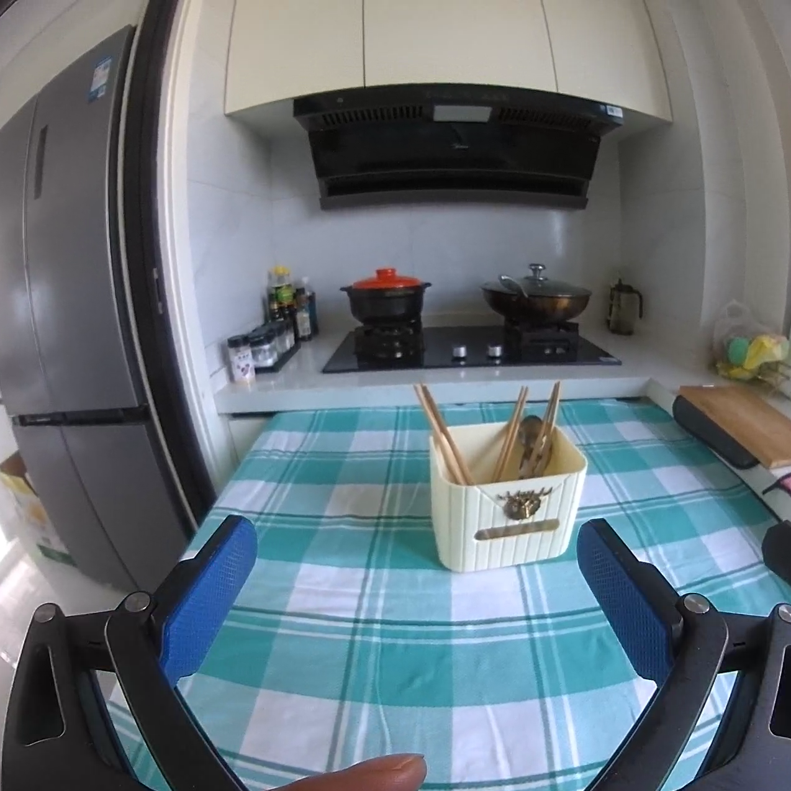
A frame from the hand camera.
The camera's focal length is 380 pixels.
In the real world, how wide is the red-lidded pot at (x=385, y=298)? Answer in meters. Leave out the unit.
0.201

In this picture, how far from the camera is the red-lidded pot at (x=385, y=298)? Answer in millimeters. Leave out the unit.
962

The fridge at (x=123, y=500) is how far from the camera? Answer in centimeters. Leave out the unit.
87.9

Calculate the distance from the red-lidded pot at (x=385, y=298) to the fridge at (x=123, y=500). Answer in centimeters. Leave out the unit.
97.2

